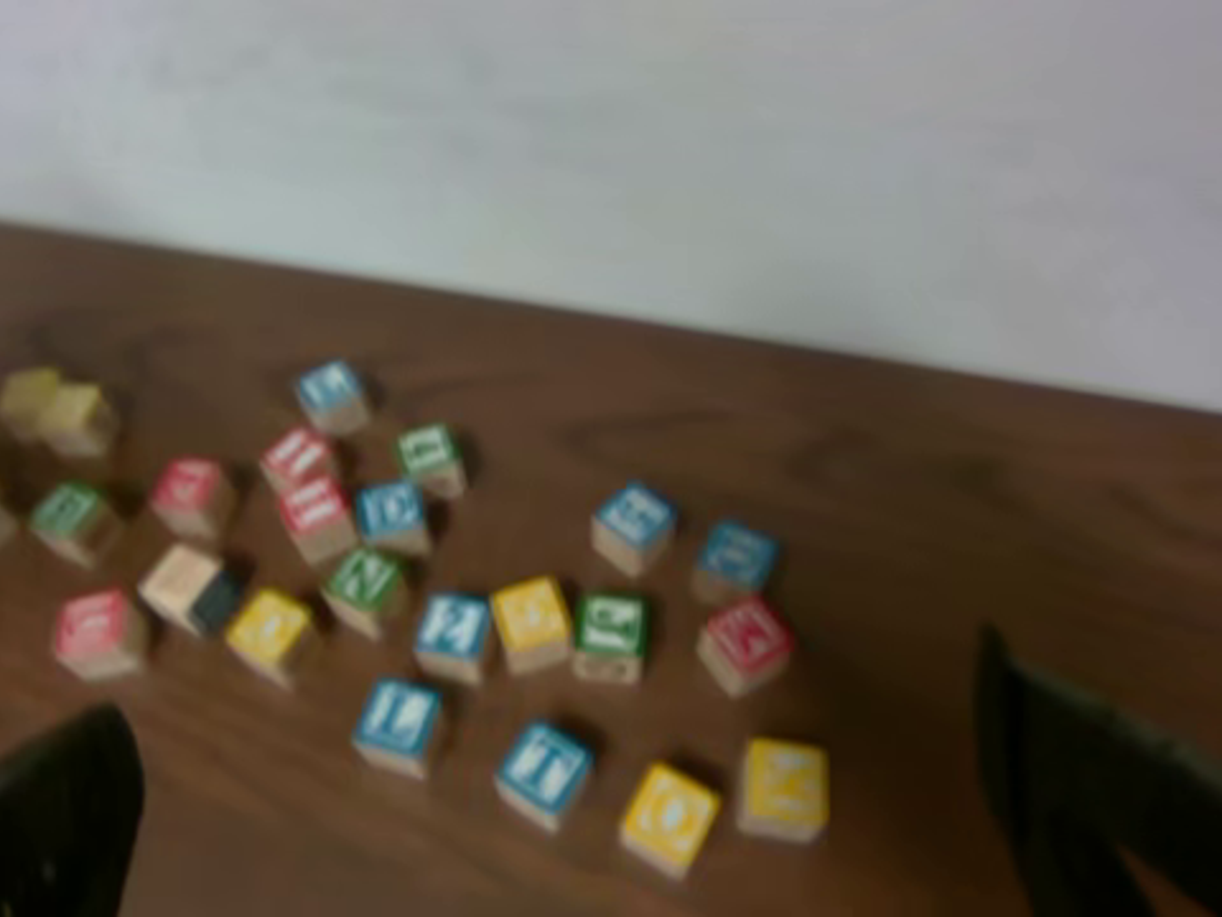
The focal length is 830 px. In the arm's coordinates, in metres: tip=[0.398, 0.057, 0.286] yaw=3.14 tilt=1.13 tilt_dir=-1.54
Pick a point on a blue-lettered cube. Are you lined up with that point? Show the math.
Blue-lettered cube: at (540, 778)
Where the gripper would land if lowered vertically: below the image
Offset right in the image ≈ -0.014 m
Offset up in the image ≈ 0.084 m
Image right, in the arm's axes = (cos(yaw), sin(yaw)) = (cos(3.14), sin(3.14)) = (-1.000, 0.002)
Image up, in the arm's axes = (-sin(yaw), cos(yaw)) = (-0.002, -1.000)
Move = offset right × image right + offset up × image up = -0.014 × (-1.000, 0.002) + 0.084 × (-0.002, -1.000) = (0.014, -0.084) m
Target = tip + move = (0.398, 0.057) + (0.014, -0.084) = (0.412, -0.027) m
Length of the move = √(0.014² + (-0.084)²) = 0.085 m
Lined up (within 0.02 m)? 0.085 ≥ 0.02, so no
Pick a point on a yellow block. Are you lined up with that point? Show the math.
Yellow block: at (530, 610)
Where the gripper would land if lowered vertically: below the image
Offset right in the image ≈ -0.019 m
Offset up in the image ≈ 0.162 m
Image right, in the arm's axes = (cos(yaw), sin(yaw)) = (cos(3.14), sin(3.14)) = (-1.000, 0.002)
Image up, in the arm's axes = (-sin(yaw), cos(yaw)) = (-0.002, -1.000)
Move = offset right × image right + offset up × image up = -0.019 × (-1.000, 0.002) + 0.162 × (-0.002, -1.000) = (0.019, -0.162) m
Target = tip + move = (0.398, 0.057) + (0.019, -0.162) = (0.417, -0.105) m
Length of the move = √(0.019² + (-0.162)²) = 0.163 m
Lined up (within 0.02 m)? 0.163 ≥ 0.02, so no
